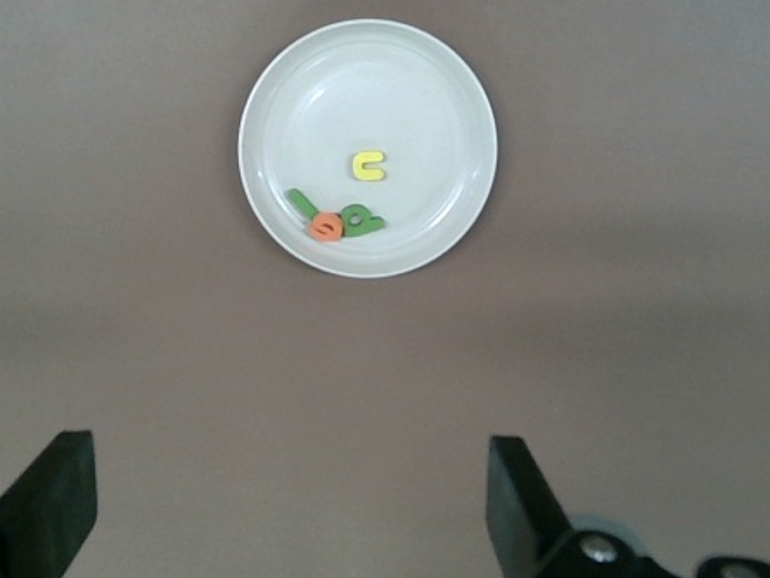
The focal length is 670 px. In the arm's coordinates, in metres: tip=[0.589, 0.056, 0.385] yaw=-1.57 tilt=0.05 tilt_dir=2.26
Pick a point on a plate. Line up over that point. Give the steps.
Plate: at (362, 87)
Where the gripper would land: (341, 211)
Offset right in the image ≈ 0.017 m
Offset up in the image ≈ 0.099 m
Image right, in the arm's axes = (cos(yaw), sin(yaw)) = (cos(-1.57), sin(-1.57)) = (0.001, -1.000)
Image up, in the arm's axes = (-sin(yaw), cos(yaw)) = (1.000, 0.001)
Move = offset right · image right + offset up · image up = 0.017 · (0.001, -1.000) + 0.099 · (1.000, 0.001) = (0.099, -0.017) m
Goal = tip + move = (0.589, 0.056) + (0.099, -0.017) = (0.688, 0.039) m
Distance to move = √(0.099² + (-0.017)²) = 0.100 m
Already lined up (within 0.02 m)? 0.100 ≥ 0.02, so no
